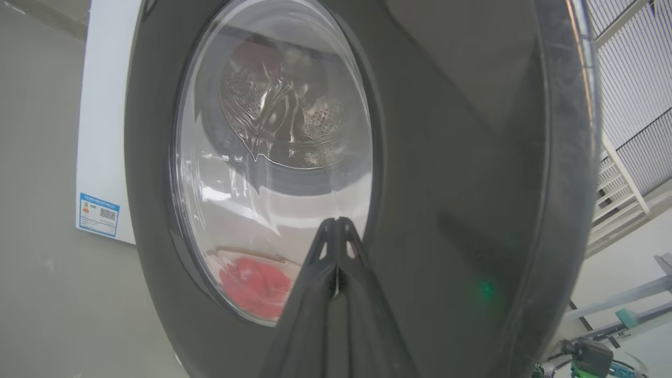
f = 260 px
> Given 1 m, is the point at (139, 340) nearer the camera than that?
yep
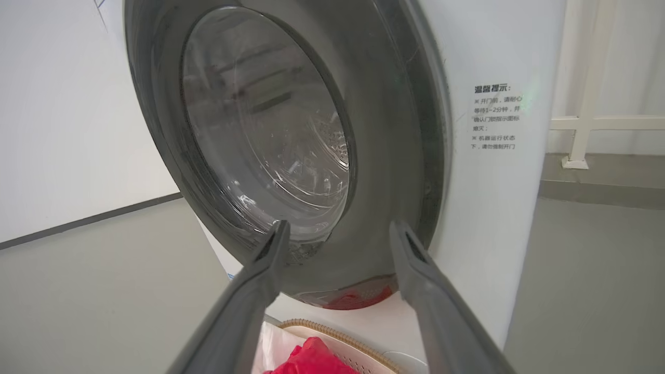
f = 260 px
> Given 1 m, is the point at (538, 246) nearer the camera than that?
yep
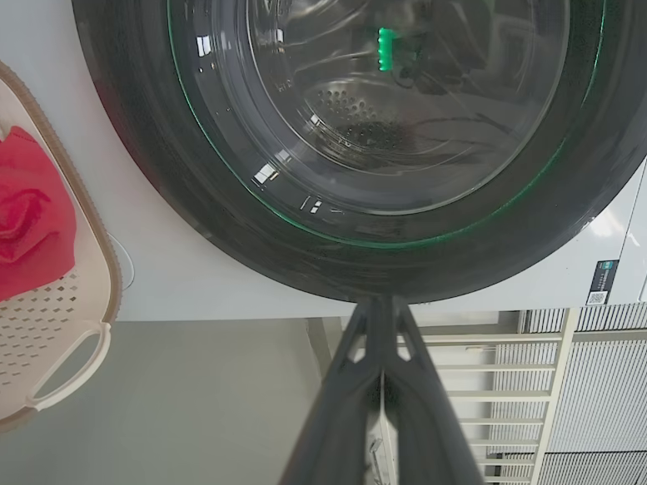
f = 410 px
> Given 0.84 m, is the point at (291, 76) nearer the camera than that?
yep
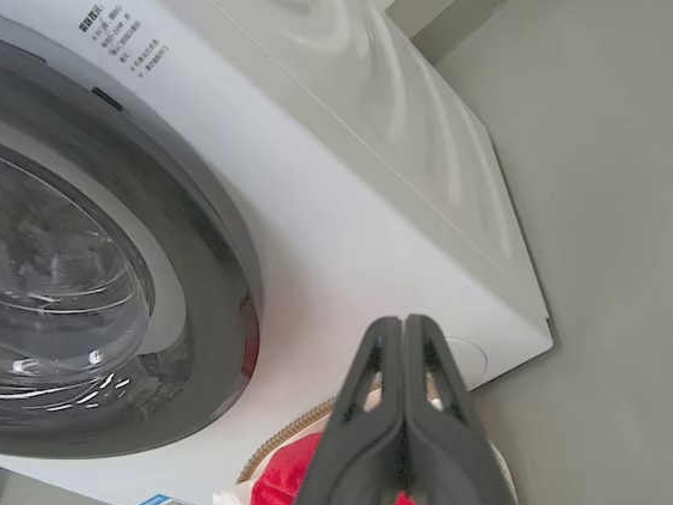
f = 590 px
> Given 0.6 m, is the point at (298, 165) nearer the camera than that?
yep
